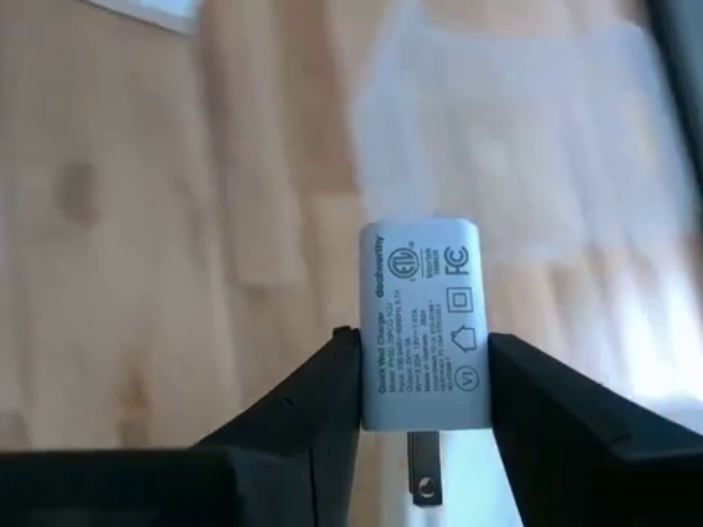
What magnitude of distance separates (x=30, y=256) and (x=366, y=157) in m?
0.18

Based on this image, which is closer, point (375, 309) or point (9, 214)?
point (375, 309)

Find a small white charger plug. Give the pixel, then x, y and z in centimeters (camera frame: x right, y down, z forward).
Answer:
(421,325), at (1.5, 1.3, 9.8)

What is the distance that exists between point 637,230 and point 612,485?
0.38 metres

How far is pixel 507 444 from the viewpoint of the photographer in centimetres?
8.7

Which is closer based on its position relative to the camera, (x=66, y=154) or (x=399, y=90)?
(x=66, y=154)

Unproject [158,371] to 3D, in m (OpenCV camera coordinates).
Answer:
(-0.093, 0.052, 0.237)

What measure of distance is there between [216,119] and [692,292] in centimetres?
38.8

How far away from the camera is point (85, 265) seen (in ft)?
0.78

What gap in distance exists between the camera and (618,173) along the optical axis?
1.223 ft

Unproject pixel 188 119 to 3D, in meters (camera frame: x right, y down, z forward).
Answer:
(-0.087, -0.077, 0.262)

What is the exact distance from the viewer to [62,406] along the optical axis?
224 millimetres

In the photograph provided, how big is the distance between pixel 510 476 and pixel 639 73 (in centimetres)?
44.2

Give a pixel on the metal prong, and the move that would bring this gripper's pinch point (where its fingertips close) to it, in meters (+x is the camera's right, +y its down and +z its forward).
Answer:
(418,476), offset (-0.004, 0.025, -0.010)

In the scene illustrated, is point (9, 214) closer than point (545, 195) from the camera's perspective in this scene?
Yes

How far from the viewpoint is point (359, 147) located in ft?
0.97

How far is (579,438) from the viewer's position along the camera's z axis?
61 millimetres

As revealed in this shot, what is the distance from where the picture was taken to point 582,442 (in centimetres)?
6.1

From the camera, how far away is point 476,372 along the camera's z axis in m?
0.09
